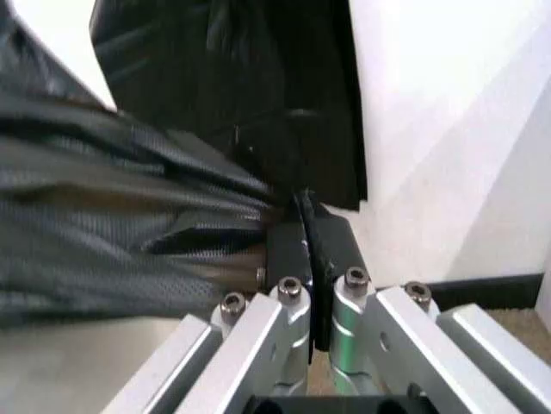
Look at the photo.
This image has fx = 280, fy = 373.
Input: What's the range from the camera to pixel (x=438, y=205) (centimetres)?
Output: 42.0
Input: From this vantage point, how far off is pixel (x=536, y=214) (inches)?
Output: 15.9
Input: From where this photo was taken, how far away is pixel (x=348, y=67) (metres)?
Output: 0.316
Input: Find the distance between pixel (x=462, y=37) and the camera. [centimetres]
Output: 32.4
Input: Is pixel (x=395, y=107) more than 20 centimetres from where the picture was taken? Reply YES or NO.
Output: YES
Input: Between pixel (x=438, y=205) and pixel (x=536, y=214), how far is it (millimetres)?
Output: 137
